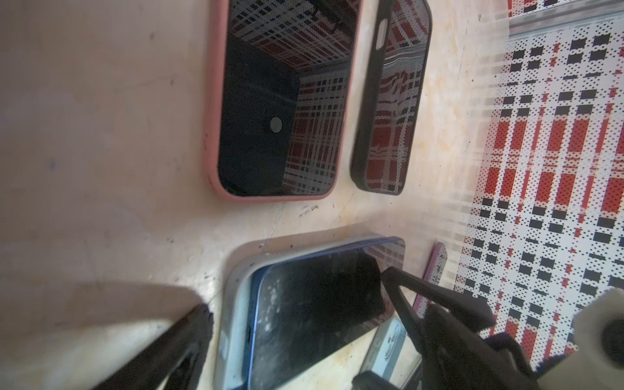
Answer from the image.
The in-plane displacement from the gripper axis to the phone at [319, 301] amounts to 0.003 meters to the right and 0.028 meters down.
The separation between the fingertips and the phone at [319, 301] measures 0.041 meters.
